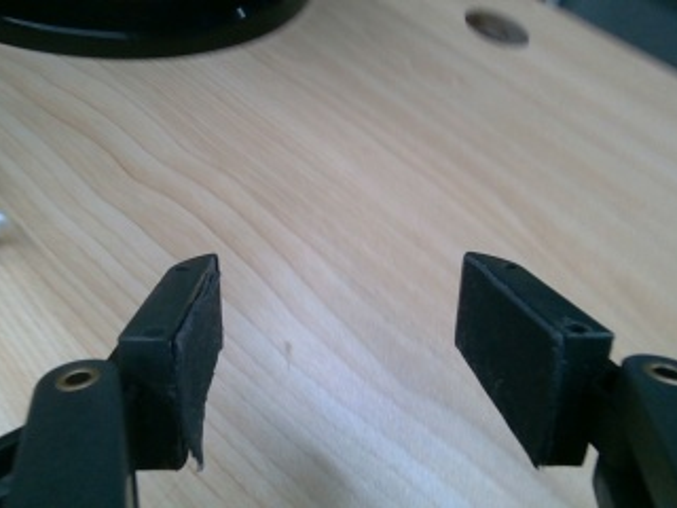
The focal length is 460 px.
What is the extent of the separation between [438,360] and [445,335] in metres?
0.01

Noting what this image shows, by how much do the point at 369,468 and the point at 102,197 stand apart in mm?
137

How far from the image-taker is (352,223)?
0.642ft

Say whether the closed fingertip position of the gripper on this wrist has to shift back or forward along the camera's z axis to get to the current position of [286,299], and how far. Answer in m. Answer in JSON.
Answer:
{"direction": "forward", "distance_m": 0.054}

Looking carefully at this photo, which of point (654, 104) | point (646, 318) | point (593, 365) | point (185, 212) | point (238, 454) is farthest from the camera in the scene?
point (654, 104)

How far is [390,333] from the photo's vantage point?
0.560 feet

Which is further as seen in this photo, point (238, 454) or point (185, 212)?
point (185, 212)

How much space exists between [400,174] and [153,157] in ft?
0.37

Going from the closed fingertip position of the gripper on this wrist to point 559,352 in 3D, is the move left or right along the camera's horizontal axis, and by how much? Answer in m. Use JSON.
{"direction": "right", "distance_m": 0.033}

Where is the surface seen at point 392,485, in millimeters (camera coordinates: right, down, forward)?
(16, 71, 141)

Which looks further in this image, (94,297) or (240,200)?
(240,200)

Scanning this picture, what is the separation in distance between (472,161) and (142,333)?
207mm

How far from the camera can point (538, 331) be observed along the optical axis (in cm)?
7.6

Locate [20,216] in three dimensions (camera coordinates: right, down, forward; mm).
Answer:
(-115, -13, 157)

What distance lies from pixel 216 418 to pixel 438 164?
160 millimetres

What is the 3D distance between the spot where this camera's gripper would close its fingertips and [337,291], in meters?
0.06

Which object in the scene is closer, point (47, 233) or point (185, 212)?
point (47, 233)

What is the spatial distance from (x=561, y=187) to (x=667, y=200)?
0.215 ft

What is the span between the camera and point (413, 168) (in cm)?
22.5

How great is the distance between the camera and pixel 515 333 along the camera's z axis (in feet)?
0.27

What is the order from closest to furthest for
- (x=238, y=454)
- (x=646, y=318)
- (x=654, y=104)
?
1. (x=238, y=454)
2. (x=646, y=318)
3. (x=654, y=104)

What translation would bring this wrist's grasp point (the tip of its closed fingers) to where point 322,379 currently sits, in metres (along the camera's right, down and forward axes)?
(-0.005, 0.034, 0.041)

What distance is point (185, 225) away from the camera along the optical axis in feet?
0.57

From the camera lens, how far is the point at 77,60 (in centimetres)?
21.2

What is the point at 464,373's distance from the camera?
169mm

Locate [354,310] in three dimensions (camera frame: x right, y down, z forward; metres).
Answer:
(0.006, 0.021, 0.172)

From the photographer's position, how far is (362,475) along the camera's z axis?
0.460ft
